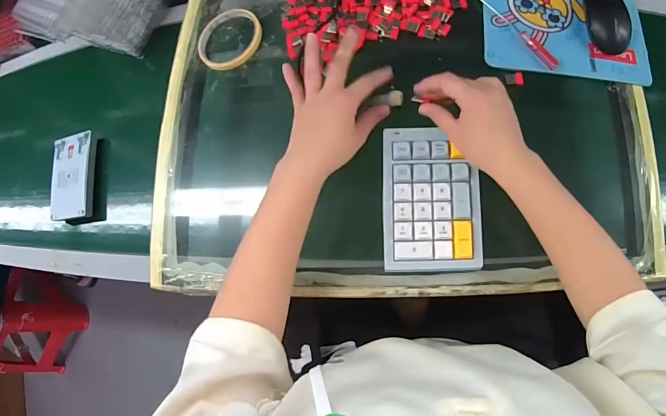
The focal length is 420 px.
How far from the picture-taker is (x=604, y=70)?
39.6cm

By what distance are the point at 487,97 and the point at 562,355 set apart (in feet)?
1.14

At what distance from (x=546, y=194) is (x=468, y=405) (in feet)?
0.66

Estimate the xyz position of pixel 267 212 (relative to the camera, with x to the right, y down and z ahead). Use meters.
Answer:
(-0.059, 0.004, 0.375)

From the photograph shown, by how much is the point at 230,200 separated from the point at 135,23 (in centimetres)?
36.3

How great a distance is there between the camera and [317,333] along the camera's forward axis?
0.55 meters

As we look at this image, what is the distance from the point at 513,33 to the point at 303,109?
25.9 cm

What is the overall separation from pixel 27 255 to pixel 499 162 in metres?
0.79

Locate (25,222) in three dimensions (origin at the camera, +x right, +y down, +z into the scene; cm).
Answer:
(-60.6, 3.1, 65.2)

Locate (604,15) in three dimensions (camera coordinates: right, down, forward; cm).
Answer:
(31.6, -23.4, 38.3)

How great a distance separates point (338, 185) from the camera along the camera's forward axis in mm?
886

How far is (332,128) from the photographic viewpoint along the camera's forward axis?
0.39 meters

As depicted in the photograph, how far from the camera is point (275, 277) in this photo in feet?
1.22

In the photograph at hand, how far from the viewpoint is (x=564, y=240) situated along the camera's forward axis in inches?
13.16

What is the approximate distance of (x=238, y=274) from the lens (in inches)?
14.38

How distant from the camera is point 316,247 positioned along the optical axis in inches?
36.67

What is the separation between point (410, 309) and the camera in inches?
25.62
